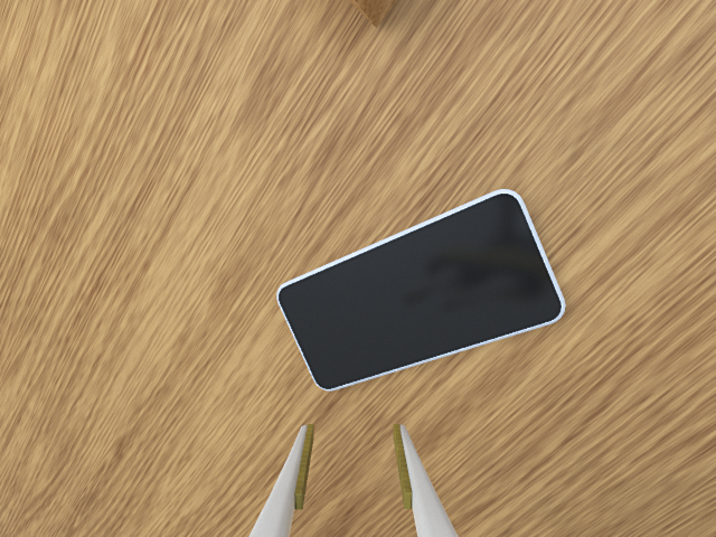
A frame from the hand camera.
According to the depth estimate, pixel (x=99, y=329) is 326 millimetres from the camera.
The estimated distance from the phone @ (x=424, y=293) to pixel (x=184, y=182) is 173 millimetres.
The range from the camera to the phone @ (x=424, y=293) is 233 millimetres.
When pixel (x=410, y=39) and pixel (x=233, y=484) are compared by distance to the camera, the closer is pixel (x=410, y=39).
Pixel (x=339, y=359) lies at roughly 257 millimetres from the camera.
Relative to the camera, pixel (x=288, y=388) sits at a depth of 283 millimetres.
